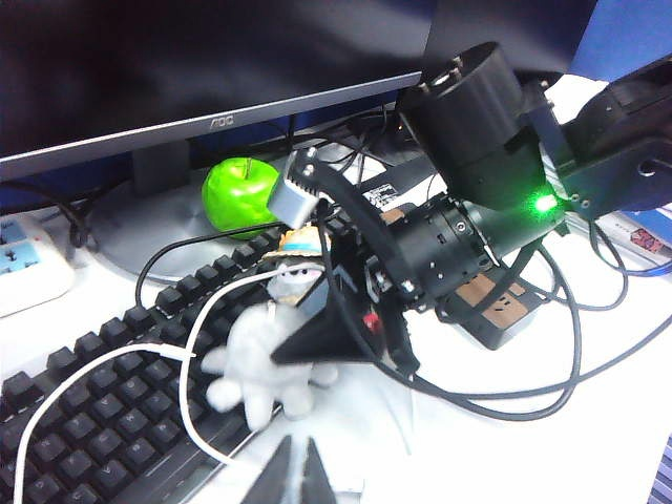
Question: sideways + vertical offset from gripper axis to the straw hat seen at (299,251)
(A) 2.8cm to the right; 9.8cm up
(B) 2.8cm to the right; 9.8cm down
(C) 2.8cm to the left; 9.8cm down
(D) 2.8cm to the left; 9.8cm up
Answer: (C) 2.8cm to the left; 9.8cm down

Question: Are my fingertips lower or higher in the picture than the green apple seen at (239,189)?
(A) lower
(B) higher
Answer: (A) lower

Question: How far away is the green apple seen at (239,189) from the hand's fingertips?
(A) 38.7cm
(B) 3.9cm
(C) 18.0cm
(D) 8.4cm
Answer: (A) 38.7cm

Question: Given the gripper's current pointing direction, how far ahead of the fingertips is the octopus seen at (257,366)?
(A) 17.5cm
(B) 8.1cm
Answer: (A) 17.5cm

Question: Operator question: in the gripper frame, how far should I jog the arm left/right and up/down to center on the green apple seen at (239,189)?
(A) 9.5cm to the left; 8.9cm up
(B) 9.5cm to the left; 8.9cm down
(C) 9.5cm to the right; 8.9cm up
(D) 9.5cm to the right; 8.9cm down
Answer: (B) 9.5cm to the left; 8.9cm down

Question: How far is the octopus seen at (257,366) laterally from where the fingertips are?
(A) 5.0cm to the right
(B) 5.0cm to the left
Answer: (B) 5.0cm to the left

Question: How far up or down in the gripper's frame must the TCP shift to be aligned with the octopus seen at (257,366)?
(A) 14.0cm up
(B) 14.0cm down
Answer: (B) 14.0cm down

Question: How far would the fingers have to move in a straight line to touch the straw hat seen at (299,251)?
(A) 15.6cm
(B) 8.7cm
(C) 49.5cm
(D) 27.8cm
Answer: (D) 27.8cm

